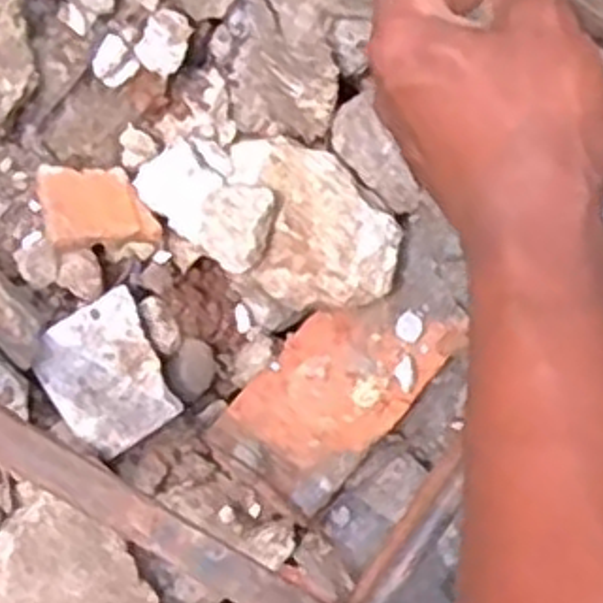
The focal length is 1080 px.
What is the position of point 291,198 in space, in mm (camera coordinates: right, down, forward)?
(-5, -55, 581)

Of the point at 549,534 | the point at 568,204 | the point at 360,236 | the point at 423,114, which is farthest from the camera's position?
the point at 360,236

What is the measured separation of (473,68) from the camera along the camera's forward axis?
0.345 m

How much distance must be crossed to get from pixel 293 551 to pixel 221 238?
170 millimetres

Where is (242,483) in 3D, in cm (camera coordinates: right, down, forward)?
(-3.3, 10.2, 60.9)

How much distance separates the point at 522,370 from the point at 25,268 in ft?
1.155

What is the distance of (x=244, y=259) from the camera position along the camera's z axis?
57.3 cm

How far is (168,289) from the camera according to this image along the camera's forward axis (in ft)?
1.963

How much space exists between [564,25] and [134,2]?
299mm

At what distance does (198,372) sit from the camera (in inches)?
23.45

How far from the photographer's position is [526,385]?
28.5 cm

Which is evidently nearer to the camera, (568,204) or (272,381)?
(568,204)

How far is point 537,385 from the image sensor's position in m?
0.284

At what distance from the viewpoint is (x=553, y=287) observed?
302mm

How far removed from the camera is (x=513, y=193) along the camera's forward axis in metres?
0.325

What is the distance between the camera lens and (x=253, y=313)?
0.620 meters

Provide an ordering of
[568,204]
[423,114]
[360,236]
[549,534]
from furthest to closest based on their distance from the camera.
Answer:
[360,236], [423,114], [568,204], [549,534]

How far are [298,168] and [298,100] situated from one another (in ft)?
0.147

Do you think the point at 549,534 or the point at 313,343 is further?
the point at 313,343

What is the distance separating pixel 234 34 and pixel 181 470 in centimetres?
24.2

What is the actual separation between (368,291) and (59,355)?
165 mm

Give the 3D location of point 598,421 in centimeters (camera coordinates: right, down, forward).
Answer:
(7.6, 3.1, 27.6)

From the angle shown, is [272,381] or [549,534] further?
[272,381]
